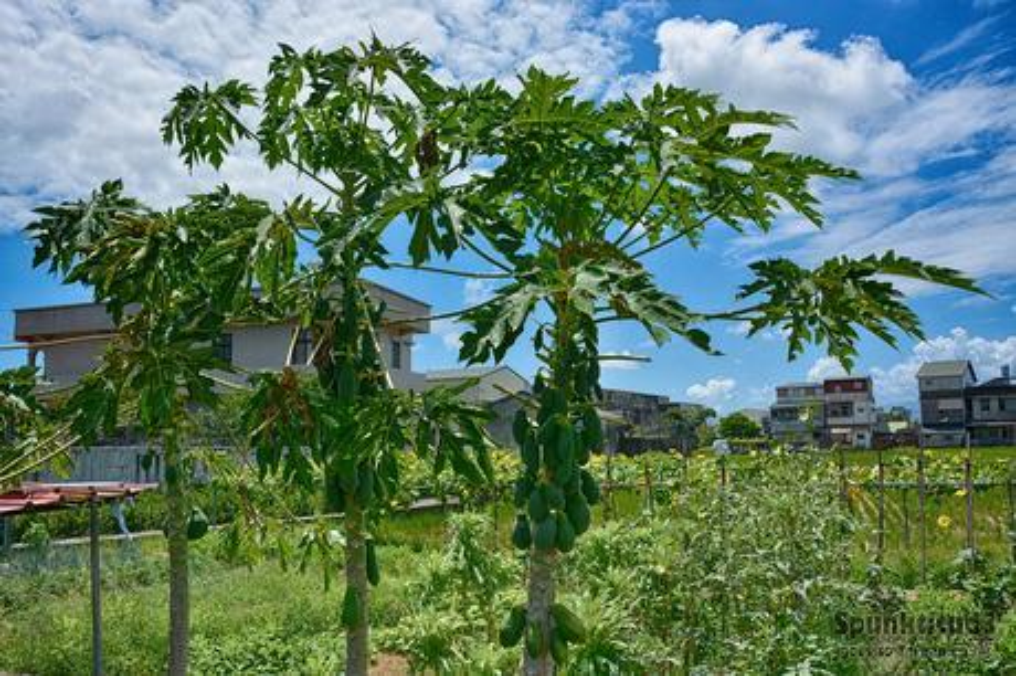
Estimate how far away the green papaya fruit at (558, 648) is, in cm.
240.6
